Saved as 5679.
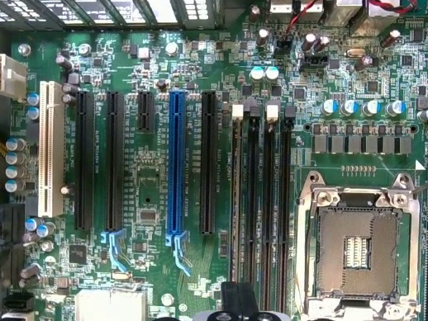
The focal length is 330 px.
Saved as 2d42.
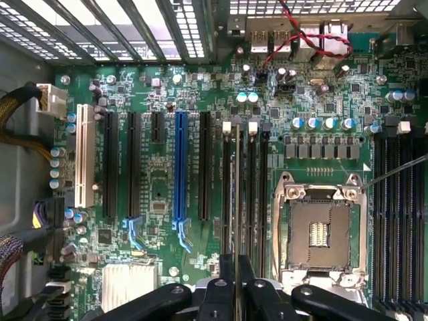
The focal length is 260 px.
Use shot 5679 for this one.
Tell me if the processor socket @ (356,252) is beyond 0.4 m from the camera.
no
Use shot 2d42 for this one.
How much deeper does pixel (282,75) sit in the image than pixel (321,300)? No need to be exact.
0.13 m
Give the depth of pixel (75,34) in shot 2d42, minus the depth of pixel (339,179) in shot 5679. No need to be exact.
-0.03 m
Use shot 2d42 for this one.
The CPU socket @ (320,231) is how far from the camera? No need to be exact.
0.22 m
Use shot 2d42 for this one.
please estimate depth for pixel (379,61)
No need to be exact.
0.22 m
